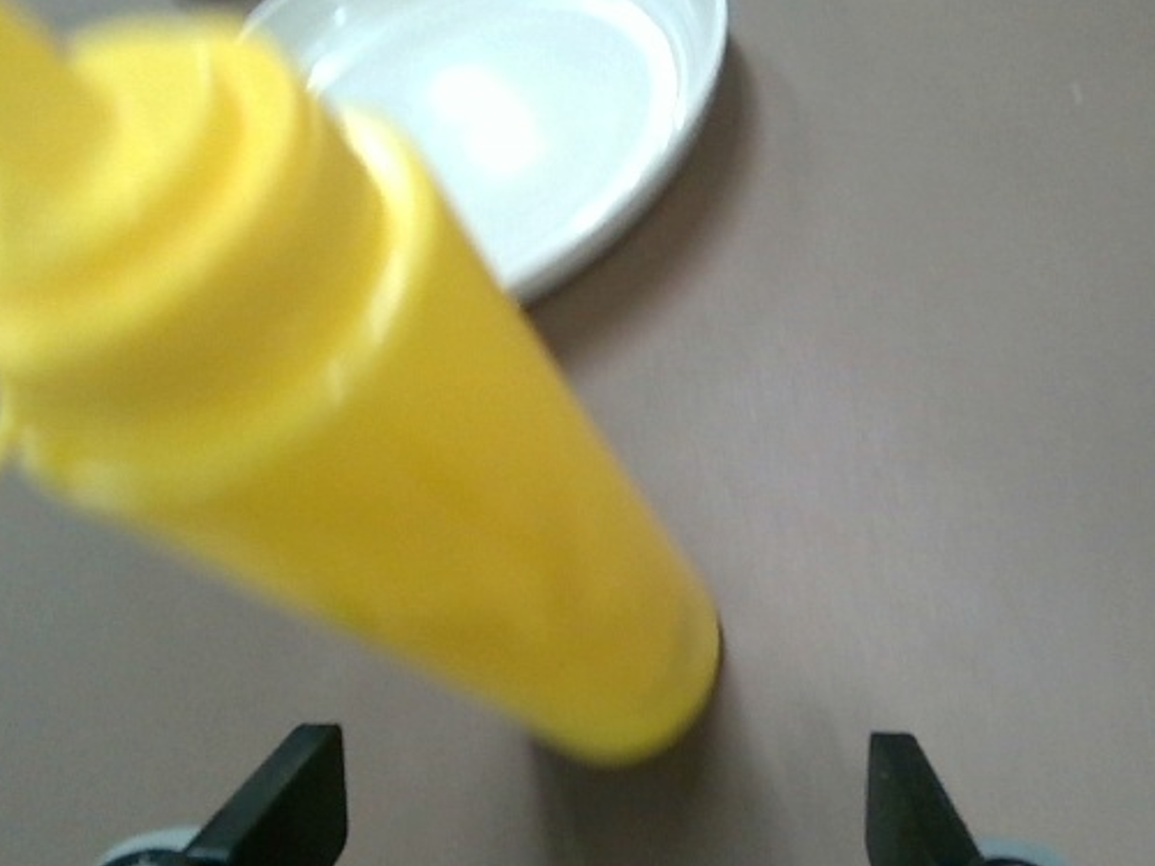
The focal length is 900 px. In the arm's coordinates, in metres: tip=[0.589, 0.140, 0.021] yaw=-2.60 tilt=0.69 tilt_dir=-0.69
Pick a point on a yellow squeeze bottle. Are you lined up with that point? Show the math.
Yellow squeeze bottle: pixel (248, 347)
Where the gripper would land if lowered straight down: (614, 751)
Gap right in the picture ≈ 0.008 m, after correcting for the viewing angle (in raw pixels, the point is left of the landing spot)
Gap up in the picture ≈ 0.011 m
Picture right, in the arm's axes = (cos(yaw), sin(yaw)) = (cos(-2.60), sin(-2.60)) = (-0.857, -0.516)
Picture up, in the arm's axes = (-sin(yaw), cos(yaw)) = (0.516, -0.857)
Move = gap right × picture right + gap up × picture up = 0.008 × (-0.857, -0.516) + 0.011 × (0.516, -0.857) = (-0.001, -0.014) m
Target = tip + move = (0.589, 0.140) + (-0.001, -0.014) = (0.588, 0.126) m
Length of the move = √((-0.001)² + (-0.014)²) = 0.014 m
Lined up (within 0.02 m)? 0.014 < 0.02, so yes
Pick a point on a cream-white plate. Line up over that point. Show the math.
Cream-white plate: pixel (537, 28)
Where the gripper would land if lowered straight down: (614, 751)
Gap right in the picture ≈ -0.040 m
Gap up in the picture ≈ 0.248 m
Picture right, in the arm's axes = (cos(yaw), sin(yaw)) = (cos(-2.60), sin(-2.60)) = (-0.857, -0.516)
Picture up, in the arm's axes = (-sin(yaw), cos(yaw)) = (0.516, -0.857)
Move = gap right × picture right + gap up × picture up = -0.040 × (-0.857, -0.516) + 0.248 × (0.516, -0.857) = (0.162, -0.192) m
Target = tip + move = (0.589, 0.140) + (0.162, -0.192) = (0.751, -0.052) m
Length of the move = √(0.162² + (-0.192)²) = 0.251 m
Lined up already (within 0.02 m)? 0.251 ≥ 0.02, so no
